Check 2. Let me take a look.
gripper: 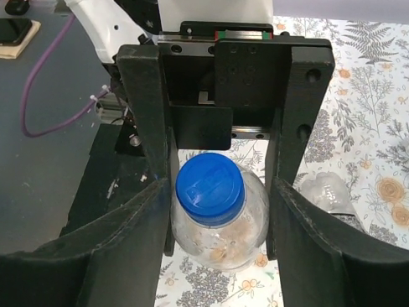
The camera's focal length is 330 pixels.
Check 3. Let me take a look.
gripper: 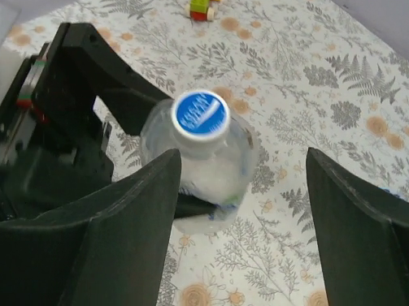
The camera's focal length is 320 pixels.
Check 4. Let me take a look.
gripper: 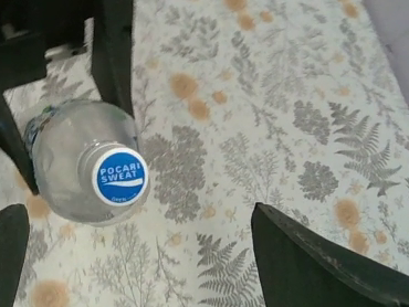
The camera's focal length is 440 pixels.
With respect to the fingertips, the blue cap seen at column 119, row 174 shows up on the left side of the frame.
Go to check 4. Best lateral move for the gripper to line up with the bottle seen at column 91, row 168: left.
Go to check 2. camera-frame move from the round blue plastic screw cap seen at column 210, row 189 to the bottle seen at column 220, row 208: 4 mm to the right, 7 mm down and 3 mm back
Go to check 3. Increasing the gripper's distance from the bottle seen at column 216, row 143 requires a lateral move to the right.
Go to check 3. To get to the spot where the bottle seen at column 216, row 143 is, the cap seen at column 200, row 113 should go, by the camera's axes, 8 mm to the right, 15 mm down and 3 mm forward.
